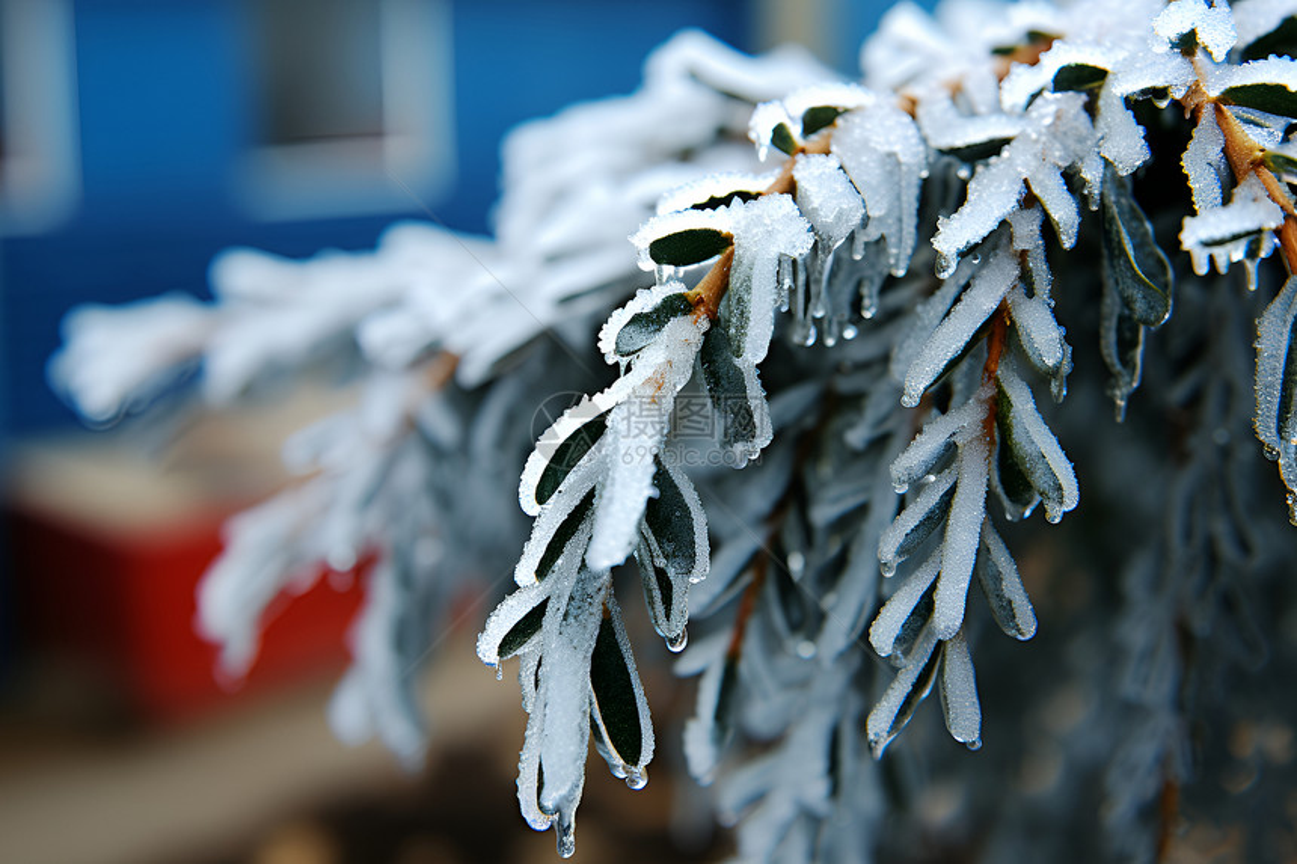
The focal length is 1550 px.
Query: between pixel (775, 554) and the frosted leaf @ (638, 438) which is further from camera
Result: Pixel (775, 554)
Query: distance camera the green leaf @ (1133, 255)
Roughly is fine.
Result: 217 millimetres
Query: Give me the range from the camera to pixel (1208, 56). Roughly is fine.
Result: 223 millimetres
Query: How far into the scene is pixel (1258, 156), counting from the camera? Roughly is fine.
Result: 209 millimetres
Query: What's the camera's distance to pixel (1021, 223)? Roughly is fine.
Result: 214 millimetres
